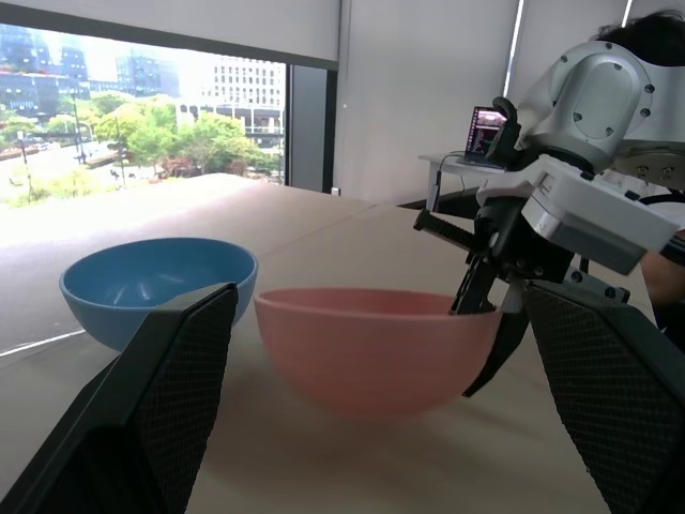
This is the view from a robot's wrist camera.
i need the depth for the spot at column 36, row 255
Give it in inches. Number only. 18.5
Quick one: depth of the spot at column 617, row 103 in inches? Number only. 8.8
distance camera the spot at column 183, row 369
Give it in inches. Number only. 2.8
From the viewpoint of this shot, is the spot at column 643, row 346 under 2 inches away? Yes or no? no
From where this photo was taken, how far away is the spot at column 439, row 228 in inches? Number only. 10.5
